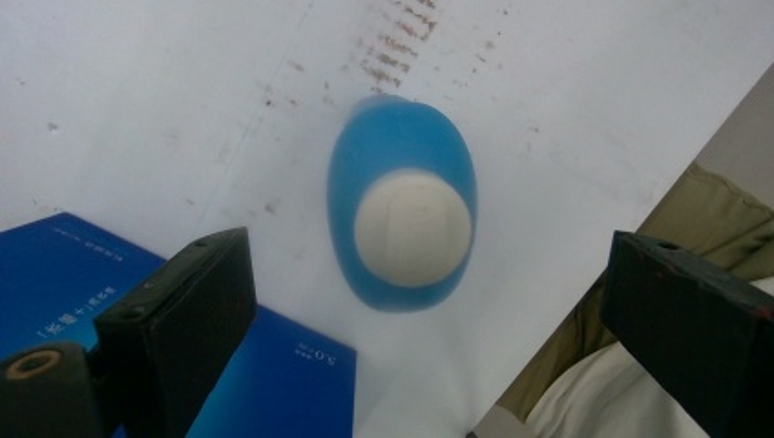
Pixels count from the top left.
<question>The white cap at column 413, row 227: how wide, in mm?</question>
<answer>32</answer>
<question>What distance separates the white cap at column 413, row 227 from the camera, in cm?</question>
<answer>10.0</answer>
